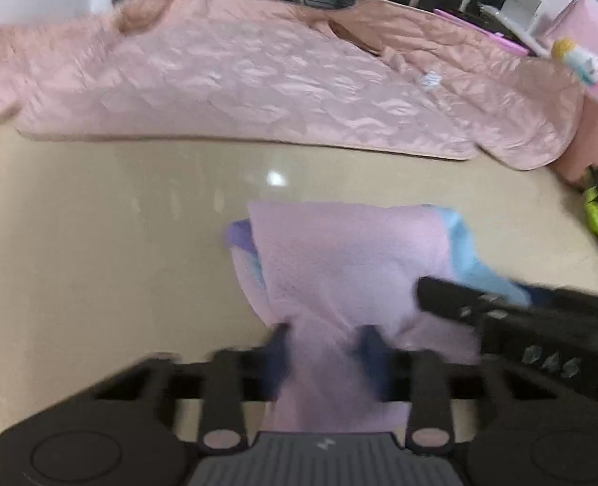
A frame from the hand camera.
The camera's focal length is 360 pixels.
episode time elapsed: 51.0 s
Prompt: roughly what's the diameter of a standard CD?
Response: about 12 cm

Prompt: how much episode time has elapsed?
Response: 51.0 s

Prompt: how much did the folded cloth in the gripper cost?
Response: can't tell from a photo

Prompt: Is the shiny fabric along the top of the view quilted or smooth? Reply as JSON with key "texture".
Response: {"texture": "quilted"}

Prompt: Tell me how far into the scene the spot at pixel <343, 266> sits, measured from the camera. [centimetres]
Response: 17.9 cm from the camera.

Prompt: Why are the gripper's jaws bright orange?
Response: they're not, they're black

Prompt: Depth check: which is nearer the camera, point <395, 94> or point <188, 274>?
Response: Point <188, 274> is closer to the camera.

